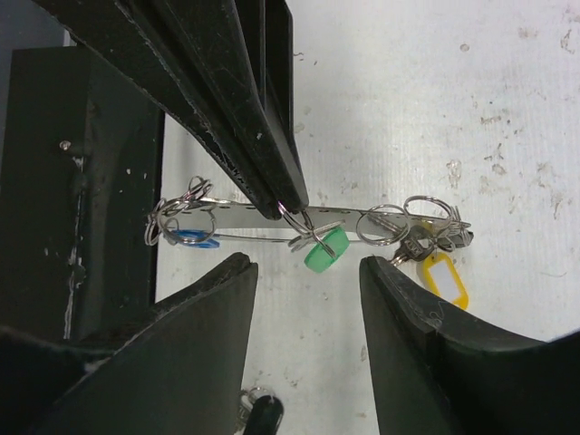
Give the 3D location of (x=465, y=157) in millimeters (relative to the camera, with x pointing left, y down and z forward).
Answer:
(-131, -45, 286)

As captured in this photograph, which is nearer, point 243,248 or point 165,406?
point 165,406

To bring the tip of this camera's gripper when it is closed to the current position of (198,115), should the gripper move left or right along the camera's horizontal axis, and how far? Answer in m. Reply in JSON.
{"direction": "left", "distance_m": 0.032}

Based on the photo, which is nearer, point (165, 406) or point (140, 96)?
point (165, 406)

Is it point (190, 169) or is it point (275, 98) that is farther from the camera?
point (190, 169)

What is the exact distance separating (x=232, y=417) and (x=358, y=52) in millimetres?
280

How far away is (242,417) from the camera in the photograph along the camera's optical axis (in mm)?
280

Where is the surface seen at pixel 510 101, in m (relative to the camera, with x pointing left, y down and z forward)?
(-0.168, -0.088, 0.287)

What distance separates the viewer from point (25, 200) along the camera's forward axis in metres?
0.33

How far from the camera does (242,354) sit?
0.13 meters

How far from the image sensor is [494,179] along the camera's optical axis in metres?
0.28

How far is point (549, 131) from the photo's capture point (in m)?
0.28

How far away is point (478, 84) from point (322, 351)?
232 mm

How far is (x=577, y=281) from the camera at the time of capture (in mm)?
263

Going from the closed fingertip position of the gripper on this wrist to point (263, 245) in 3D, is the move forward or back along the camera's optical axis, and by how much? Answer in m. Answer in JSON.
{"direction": "forward", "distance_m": 0.149}

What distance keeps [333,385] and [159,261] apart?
6.27 inches

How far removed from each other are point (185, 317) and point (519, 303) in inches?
10.29

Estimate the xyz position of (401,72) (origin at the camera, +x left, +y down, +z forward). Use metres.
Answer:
(-0.088, -0.114, 0.301)

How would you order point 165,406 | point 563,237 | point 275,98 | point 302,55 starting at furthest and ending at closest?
point 302,55
point 563,237
point 275,98
point 165,406

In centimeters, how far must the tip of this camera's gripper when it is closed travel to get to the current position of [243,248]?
15.7

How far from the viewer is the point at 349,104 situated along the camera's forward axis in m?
0.30

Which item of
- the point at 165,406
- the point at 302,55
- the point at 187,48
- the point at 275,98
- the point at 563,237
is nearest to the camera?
the point at 165,406

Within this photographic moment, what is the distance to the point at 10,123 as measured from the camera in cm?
34.0

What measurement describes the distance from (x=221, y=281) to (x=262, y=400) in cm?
20.1

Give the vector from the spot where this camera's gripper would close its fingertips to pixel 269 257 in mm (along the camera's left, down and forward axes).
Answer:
(21, 12, 147)

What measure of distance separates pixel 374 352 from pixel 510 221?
0.21 metres

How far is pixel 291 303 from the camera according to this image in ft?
0.95
